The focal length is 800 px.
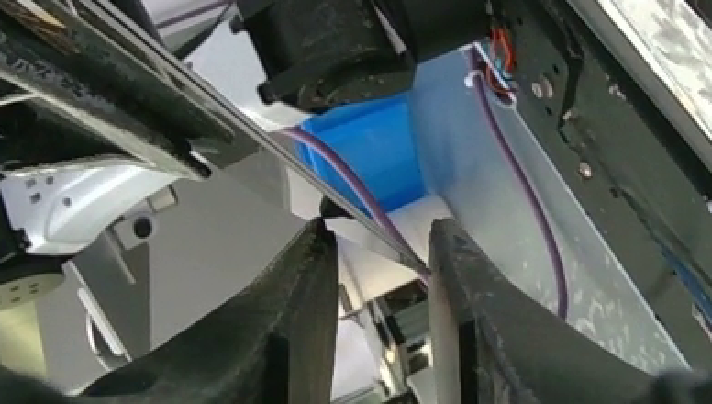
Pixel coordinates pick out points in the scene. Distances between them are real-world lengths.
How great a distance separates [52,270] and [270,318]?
0.510 meters

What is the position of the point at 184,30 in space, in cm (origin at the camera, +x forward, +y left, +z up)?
(84.3, 18.3, 18.4)

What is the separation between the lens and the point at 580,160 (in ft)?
1.512

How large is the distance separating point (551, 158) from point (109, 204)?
298 millimetres

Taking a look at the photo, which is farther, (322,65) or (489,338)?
(322,65)

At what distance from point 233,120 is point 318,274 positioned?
0.045m

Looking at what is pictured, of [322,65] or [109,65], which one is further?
[322,65]

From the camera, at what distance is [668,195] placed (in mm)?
390

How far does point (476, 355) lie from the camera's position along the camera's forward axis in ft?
0.278

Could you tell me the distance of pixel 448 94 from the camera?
2.245 ft

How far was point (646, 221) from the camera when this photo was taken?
42.3 cm

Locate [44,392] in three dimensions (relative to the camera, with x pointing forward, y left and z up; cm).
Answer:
(3.5, 1.3, -0.8)

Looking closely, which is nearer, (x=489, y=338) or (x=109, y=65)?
(x=489, y=338)

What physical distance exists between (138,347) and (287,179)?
2.404 ft

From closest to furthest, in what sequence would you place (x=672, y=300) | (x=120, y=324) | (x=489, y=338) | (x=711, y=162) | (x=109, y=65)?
(x=489, y=338)
(x=109, y=65)
(x=711, y=162)
(x=672, y=300)
(x=120, y=324)

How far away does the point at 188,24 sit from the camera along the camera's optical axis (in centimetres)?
84.0

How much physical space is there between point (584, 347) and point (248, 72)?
394 millimetres

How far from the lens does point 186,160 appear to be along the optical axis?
148mm

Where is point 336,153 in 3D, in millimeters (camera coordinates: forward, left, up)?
(817, 19, 51)

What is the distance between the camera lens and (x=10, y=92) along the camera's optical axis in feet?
0.567

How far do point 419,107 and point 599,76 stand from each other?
0.403m

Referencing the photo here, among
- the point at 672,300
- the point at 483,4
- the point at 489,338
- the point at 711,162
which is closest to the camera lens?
the point at 489,338

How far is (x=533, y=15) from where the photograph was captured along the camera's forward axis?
43.2 centimetres
